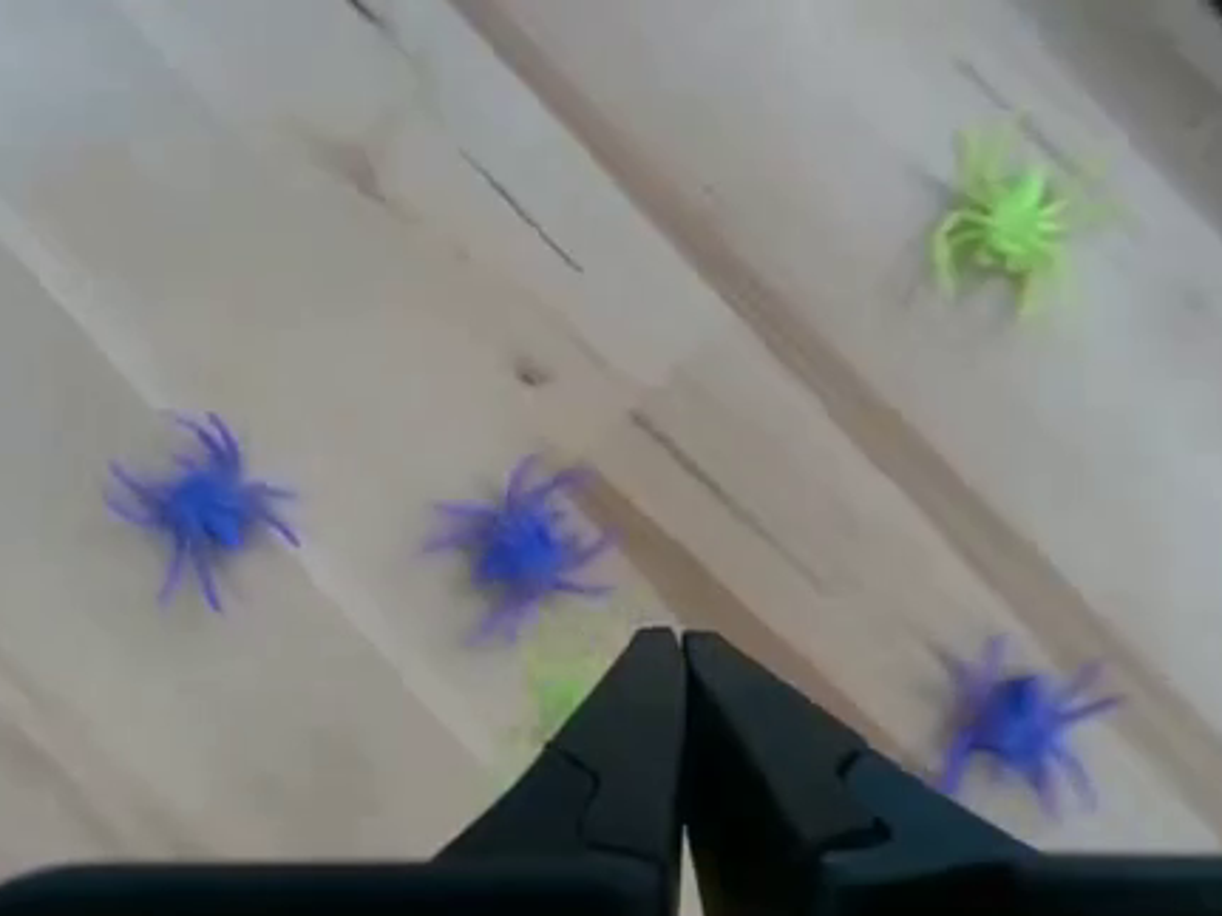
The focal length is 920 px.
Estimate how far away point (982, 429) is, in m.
0.16
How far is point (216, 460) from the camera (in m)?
0.16
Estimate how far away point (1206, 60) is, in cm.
15.8
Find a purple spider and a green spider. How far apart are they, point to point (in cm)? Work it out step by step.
Purple spider: pixel (202, 506), depth ≈ 16.4 cm
Green spider: pixel (1002, 231), depth ≈ 15.9 cm
Difference in the image plane ≈ 14.9 cm
Depth difference = 16.4 - 15.9 = 0.5 cm
Total distance = √(difference in the image plane² + depth difference²) = √(14.9² + 0.5²) = 14.9 cm
